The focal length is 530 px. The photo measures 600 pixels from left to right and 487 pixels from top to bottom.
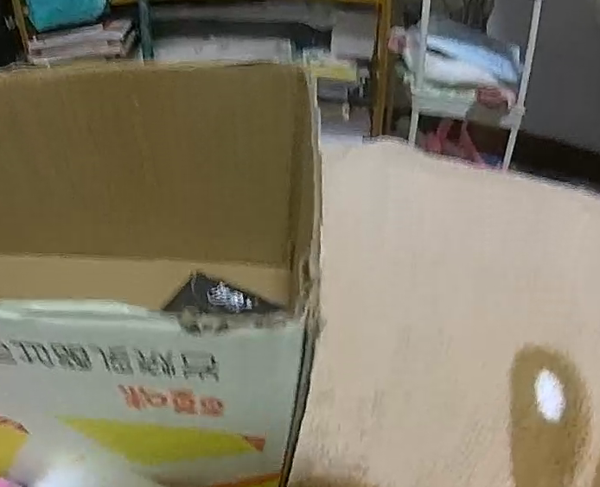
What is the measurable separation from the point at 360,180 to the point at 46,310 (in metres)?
0.291

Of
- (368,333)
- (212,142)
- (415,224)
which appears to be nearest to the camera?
(212,142)

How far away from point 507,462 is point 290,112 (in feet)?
0.560

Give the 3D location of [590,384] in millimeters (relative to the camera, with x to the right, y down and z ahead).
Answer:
(153, 61, 238)

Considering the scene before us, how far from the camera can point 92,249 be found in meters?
0.270

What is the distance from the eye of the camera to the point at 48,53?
89.8cm

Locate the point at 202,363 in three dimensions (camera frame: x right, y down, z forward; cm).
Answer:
(-2.0, 2.5, 10.7)

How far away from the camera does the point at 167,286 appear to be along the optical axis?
260mm

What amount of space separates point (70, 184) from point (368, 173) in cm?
20.8

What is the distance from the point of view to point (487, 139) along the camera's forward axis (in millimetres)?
1167

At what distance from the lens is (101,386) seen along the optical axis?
11.3 cm

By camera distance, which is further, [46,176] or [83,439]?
[46,176]

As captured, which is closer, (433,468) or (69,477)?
(69,477)

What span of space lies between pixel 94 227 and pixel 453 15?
3.102 ft

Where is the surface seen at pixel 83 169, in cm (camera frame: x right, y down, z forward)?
(-10.0, -3.8, 23.7)

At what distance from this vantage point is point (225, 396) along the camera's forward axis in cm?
11.4

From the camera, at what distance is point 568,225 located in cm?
35.3

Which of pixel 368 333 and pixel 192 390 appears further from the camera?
pixel 368 333

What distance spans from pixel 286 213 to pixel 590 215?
261 millimetres

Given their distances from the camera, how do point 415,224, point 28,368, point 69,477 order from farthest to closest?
1. point 415,224
2. point 69,477
3. point 28,368

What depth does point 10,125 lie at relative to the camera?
0.220 m

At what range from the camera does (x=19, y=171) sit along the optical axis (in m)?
0.235

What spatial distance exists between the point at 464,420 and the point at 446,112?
714 mm
